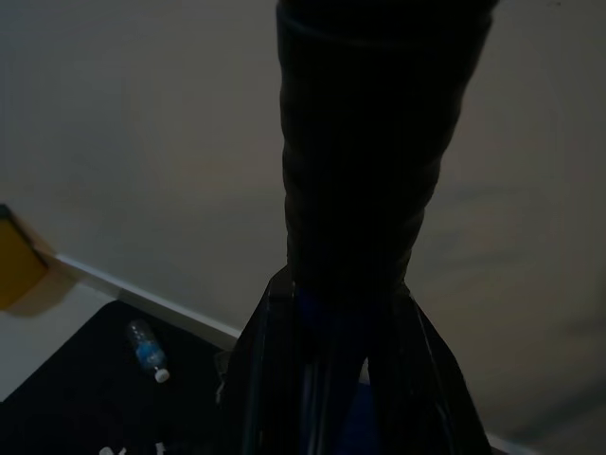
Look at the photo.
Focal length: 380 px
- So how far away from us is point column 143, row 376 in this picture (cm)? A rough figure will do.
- Close to 92 cm.
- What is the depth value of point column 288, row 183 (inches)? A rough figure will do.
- Looks like 3 in.
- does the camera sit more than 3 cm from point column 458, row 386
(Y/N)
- Y
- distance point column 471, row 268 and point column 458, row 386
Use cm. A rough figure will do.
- About 41 cm.
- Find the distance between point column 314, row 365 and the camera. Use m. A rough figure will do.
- Maybe 0.08 m.
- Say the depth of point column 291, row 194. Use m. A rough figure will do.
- The depth is 0.07 m.
